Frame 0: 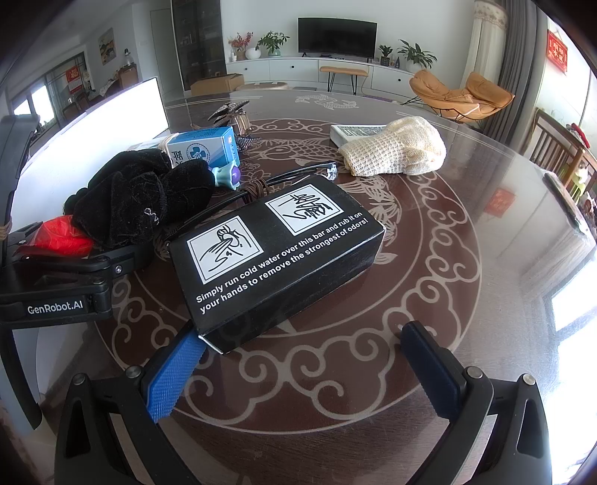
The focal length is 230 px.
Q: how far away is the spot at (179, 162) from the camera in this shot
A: I'd say 177 mm.
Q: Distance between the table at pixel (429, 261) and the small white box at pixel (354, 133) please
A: The distance is about 153 mm.
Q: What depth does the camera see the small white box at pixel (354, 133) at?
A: I'd estimate 210 mm.
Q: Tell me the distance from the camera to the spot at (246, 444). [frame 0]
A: Close to 76 mm.
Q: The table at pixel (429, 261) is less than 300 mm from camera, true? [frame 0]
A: yes
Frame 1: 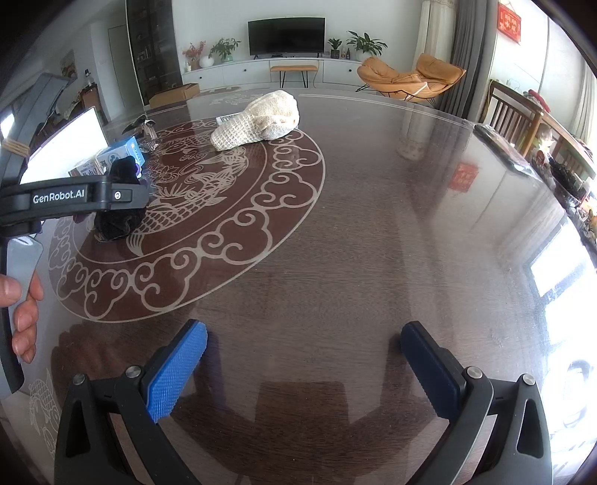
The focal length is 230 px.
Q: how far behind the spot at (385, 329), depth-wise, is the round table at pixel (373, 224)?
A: Around 46 mm deeper.
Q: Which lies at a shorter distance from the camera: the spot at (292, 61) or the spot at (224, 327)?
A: The spot at (224, 327), I think.
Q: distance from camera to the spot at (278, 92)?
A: Somewhere near 217 mm.
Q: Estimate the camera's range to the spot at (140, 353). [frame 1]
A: Maybe 103 mm.
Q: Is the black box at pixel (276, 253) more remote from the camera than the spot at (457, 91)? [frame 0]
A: no
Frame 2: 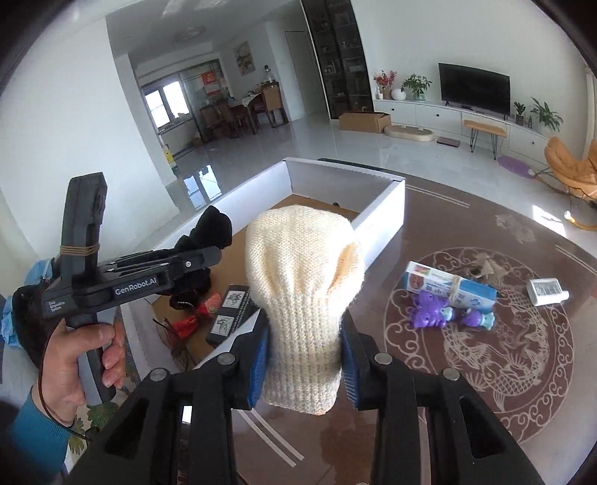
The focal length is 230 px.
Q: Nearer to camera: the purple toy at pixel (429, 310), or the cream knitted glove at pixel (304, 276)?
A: The closer one is the cream knitted glove.
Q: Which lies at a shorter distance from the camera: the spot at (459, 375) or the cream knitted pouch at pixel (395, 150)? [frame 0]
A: The spot at (459, 375) is nearer the lens.
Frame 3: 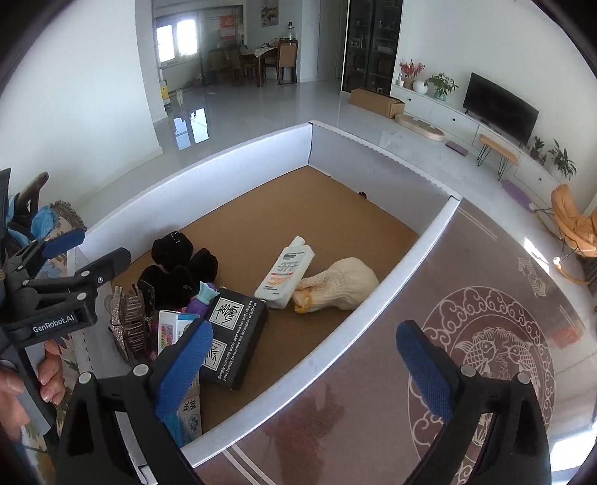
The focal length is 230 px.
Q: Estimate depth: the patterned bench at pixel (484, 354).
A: The camera is 228 mm from the patterned bench at pixel (484, 354).
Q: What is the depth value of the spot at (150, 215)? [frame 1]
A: About 170 mm.
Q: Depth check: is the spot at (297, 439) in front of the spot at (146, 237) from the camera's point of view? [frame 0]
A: yes
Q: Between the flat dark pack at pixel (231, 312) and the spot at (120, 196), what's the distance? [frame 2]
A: I'd say 1904 mm.
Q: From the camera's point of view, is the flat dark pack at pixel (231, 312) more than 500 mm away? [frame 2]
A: no
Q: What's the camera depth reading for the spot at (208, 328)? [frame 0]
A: 81 mm.
